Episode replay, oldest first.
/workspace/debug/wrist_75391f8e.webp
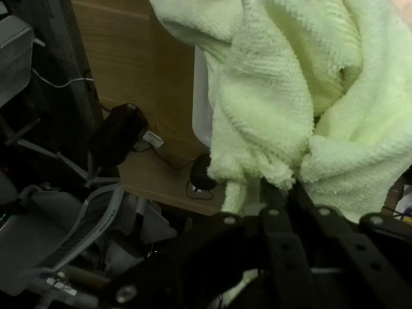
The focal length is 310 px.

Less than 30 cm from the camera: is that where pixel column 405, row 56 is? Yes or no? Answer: Yes
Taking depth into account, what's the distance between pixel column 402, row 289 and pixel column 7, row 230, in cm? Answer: 264.2 cm
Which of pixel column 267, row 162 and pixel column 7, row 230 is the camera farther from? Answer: Pixel column 7, row 230
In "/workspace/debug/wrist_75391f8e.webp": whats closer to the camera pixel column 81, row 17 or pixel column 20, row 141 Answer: Pixel column 81, row 17
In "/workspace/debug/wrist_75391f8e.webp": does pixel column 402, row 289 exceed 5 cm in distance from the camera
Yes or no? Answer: Yes
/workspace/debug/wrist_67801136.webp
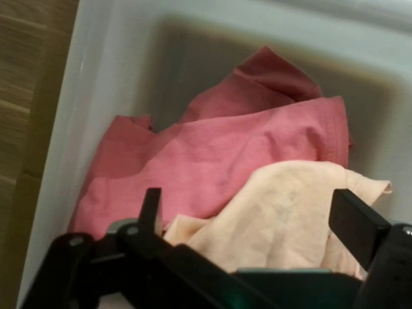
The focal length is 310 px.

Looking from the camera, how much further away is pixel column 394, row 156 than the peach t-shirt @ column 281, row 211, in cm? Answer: 4.2 cm
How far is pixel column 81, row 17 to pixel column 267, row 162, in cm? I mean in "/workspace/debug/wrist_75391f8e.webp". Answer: 80.2 cm
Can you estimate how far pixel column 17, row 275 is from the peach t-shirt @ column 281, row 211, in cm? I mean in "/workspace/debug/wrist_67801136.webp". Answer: 34.1 cm
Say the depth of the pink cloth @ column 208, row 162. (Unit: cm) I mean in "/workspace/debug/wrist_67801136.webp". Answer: 24.2 cm
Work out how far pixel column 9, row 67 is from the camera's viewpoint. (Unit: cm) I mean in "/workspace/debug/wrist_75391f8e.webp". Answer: 185.0 cm
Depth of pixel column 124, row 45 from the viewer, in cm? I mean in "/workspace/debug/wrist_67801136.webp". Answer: 26.0 cm
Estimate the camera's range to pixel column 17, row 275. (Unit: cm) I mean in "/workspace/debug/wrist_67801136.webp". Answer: 37.3 cm
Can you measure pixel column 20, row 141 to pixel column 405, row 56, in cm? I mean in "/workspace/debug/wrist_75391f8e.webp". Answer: 282.1 cm
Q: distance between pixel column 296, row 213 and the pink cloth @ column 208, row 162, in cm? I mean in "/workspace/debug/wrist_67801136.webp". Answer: 7.2 cm
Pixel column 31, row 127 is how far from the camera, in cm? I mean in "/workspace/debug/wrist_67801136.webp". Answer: 34.7 cm
